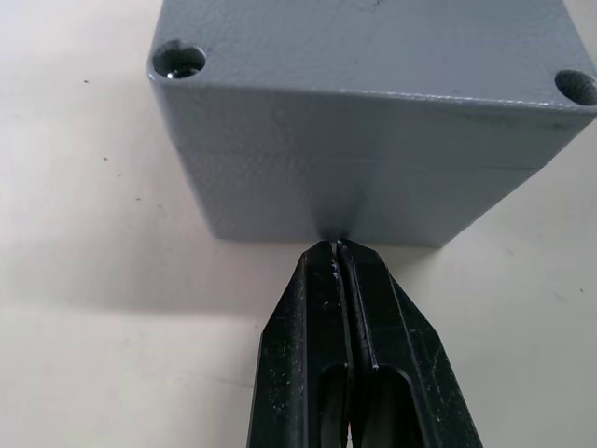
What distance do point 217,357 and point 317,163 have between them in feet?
0.186

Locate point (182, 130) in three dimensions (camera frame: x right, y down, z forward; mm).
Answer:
(-19, -15, 61)

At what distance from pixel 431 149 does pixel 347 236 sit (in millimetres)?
38

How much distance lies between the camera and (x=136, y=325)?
9.4 cm

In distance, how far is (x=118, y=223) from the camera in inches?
4.11

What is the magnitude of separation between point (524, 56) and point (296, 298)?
0.057m

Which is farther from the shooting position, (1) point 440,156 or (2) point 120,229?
(2) point 120,229

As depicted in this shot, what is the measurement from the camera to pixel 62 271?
98 mm

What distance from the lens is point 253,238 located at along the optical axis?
0.099 m

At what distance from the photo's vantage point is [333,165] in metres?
0.066

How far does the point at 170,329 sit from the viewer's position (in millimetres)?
94

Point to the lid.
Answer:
[373,48]

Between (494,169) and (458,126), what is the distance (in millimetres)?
15

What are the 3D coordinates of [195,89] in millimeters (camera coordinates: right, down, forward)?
(-15, -20, 54)

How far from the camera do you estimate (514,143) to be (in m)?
0.063

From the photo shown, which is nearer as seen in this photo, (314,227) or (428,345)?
(428,345)

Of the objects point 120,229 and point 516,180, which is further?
point 120,229

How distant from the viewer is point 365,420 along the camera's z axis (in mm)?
60
